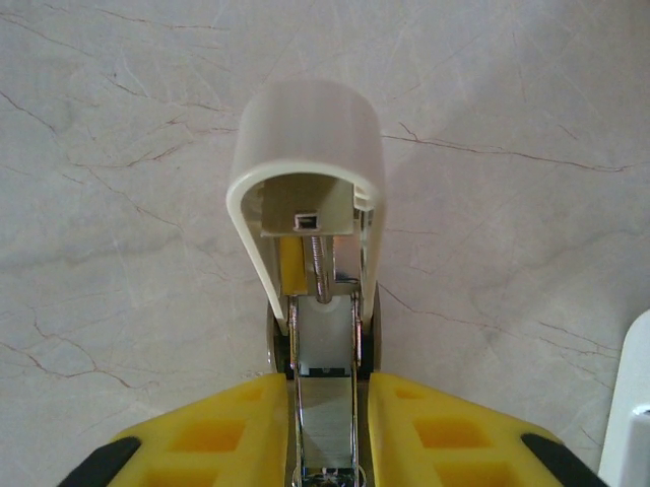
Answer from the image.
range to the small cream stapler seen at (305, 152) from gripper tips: 65 millimeters.
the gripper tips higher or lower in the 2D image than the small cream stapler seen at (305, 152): Lower.
